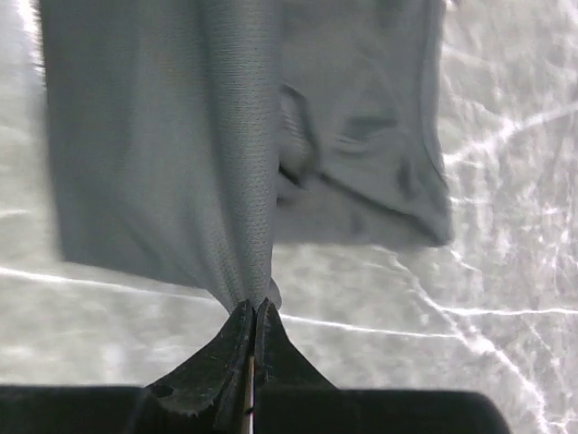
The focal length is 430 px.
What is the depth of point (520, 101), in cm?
27.4
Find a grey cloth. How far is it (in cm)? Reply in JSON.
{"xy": [168, 92], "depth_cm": 21.7}
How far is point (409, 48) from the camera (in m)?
0.255
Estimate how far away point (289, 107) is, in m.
0.254
